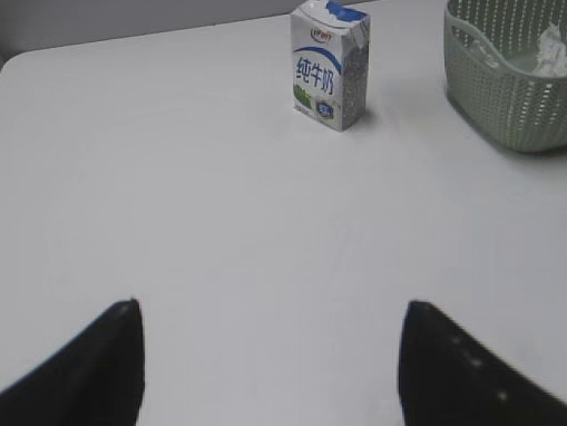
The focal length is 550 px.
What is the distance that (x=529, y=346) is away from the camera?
0.364m

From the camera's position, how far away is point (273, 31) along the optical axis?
642mm

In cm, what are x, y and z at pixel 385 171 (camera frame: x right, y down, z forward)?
(8.8, -3.6, 47.7)

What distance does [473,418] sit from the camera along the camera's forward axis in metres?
0.085

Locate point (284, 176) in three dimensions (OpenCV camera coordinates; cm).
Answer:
(0.1, -3.2, 47.8)

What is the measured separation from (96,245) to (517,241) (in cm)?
32.4

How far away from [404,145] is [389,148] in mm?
15

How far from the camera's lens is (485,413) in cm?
8.2

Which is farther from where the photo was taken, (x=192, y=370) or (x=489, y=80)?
(x=489, y=80)

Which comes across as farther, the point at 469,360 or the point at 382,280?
the point at 382,280

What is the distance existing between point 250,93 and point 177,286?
24.1cm

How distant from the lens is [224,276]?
410 mm

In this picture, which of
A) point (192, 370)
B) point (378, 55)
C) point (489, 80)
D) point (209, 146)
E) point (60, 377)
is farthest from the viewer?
point (378, 55)

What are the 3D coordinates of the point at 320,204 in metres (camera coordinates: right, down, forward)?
(0.030, -0.007, 0.454)

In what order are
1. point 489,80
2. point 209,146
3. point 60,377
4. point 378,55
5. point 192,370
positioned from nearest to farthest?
point 60,377, point 192,370, point 489,80, point 209,146, point 378,55

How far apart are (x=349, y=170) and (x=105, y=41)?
1.174ft

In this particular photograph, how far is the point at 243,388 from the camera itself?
1.151 feet

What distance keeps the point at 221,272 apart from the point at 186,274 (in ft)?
0.086

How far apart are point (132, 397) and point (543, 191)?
42.2cm

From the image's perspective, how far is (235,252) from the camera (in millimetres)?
424

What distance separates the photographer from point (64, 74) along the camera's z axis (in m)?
0.602

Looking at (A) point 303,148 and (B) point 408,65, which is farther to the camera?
(B) point 408,65

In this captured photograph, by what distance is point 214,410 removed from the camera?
1.123 feet
